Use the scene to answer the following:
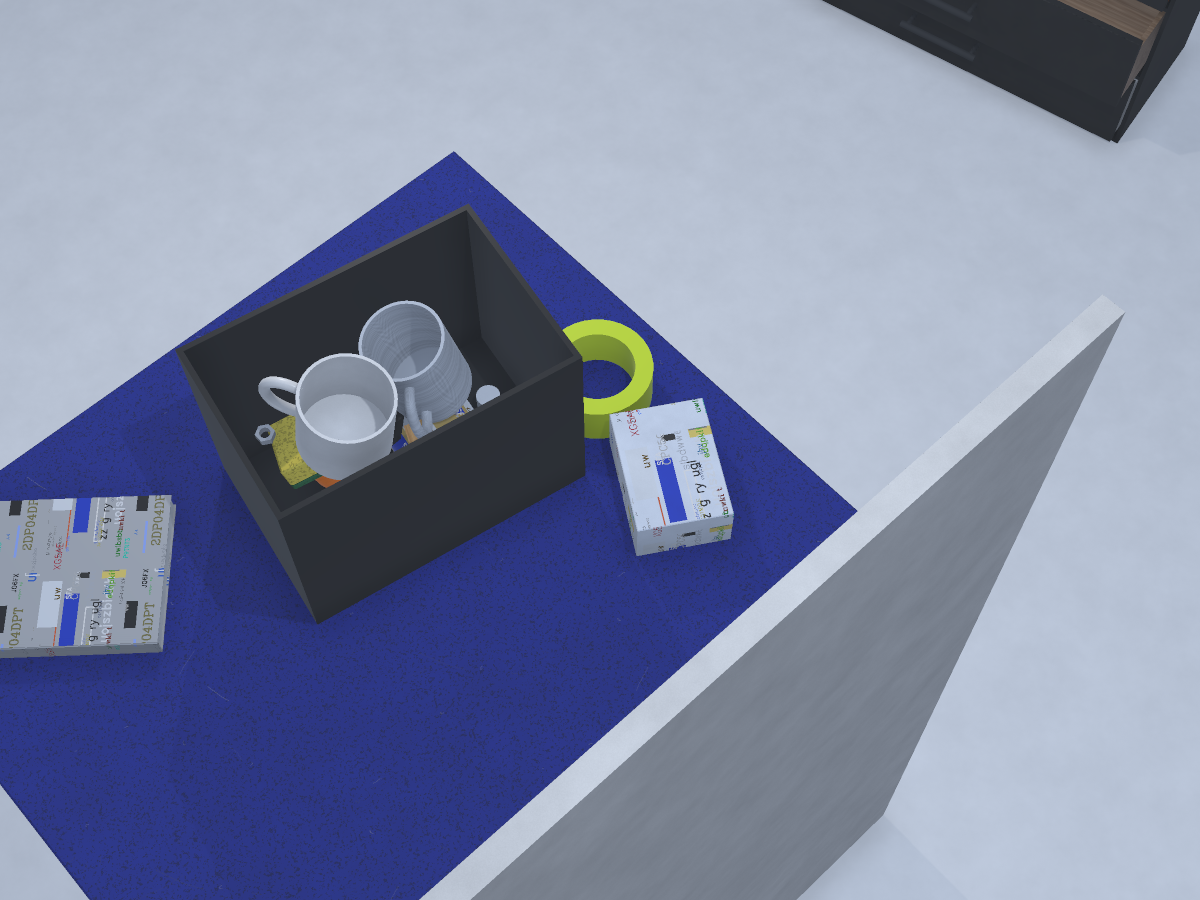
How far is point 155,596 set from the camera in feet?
5.224

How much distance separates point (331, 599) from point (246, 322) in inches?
10.65

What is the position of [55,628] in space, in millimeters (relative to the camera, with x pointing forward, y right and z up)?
(1577, -509, -167)

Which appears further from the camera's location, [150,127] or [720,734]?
[150,127]

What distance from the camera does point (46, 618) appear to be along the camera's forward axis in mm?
1582

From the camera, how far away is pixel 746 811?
1430mm

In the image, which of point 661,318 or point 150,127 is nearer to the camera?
point 661,318

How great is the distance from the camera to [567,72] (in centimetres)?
279.7

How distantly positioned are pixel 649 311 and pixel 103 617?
46.51 inches

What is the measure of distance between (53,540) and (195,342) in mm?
278

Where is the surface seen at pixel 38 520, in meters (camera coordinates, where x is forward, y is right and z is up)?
(1.632, -0.543, -0.068)

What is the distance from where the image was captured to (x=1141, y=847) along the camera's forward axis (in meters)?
2.162

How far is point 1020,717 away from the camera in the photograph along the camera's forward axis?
2248 mm

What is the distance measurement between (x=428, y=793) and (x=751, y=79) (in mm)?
1619

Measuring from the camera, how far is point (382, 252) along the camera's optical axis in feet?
5.060

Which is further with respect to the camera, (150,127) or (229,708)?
(150,127)

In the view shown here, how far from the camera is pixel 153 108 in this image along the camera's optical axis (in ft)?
9.066
